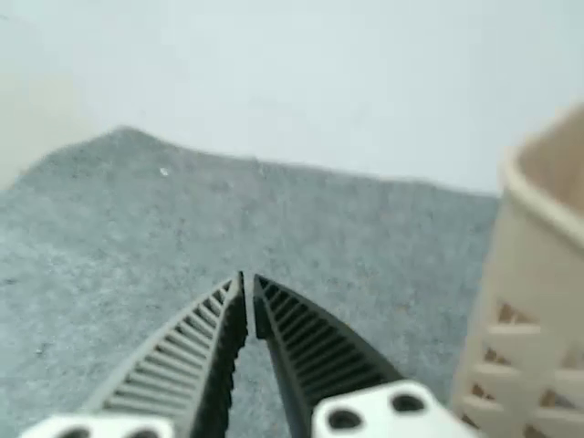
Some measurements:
- camera depth of the spot at (x=143, y=380): 85 mm.
- the spot at (x=218, y=213) distance from lens: 314 mm.
- the spot at (x=578, y=21) distance from lens: 254 mm.
